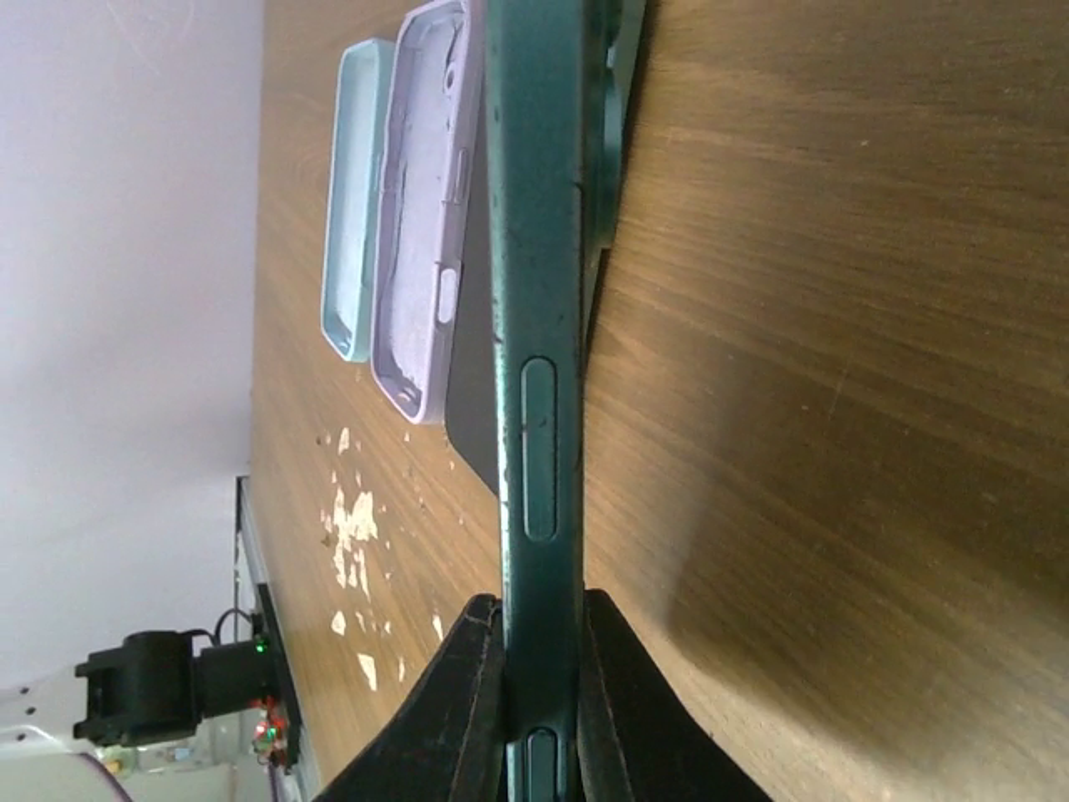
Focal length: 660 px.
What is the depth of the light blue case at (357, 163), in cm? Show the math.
Actual size ≈ 15.5 cm
Edge pixels: (342, 357), (367, 41)
Apparent size = sqrt((367 - 342)^2 + (357 - 41)^2) = 317 px
Depth = focal length * actual size / apparent size = 660 * 15.5 / 317 = 32.3 cm
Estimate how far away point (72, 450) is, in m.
0.749
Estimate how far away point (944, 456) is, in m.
0.095
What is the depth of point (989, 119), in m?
0.088
